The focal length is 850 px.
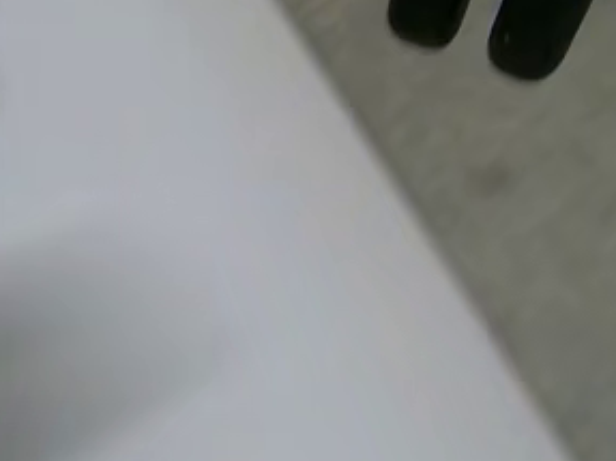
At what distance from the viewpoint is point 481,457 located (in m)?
0.626

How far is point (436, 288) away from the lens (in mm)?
690

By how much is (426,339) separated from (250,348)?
0.186m

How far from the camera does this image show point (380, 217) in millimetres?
686

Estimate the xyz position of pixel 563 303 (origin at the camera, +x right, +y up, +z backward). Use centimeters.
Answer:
(19.6, -5.6, -68.6)

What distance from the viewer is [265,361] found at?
50.7 centimetres

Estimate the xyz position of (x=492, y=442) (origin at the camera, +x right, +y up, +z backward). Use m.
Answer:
(0.133, -0.155, -0.643)

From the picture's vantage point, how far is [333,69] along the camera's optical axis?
0.738 m

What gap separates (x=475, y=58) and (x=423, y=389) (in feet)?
0.858

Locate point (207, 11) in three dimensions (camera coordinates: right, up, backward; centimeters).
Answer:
(-7.9, 17.0, -64.8)

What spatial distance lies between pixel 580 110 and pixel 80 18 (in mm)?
372

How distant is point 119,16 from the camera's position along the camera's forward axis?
56.2 cm

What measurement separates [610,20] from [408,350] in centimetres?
27.9

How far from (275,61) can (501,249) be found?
23.6 centimetres

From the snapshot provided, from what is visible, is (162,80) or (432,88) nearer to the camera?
(162,80)

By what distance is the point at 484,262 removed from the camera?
0.709 metres

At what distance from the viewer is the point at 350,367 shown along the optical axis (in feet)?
1.859

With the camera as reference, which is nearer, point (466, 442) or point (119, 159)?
point (119, 159)

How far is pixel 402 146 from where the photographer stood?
2.371ft

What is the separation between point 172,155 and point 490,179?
28.0 centimetres
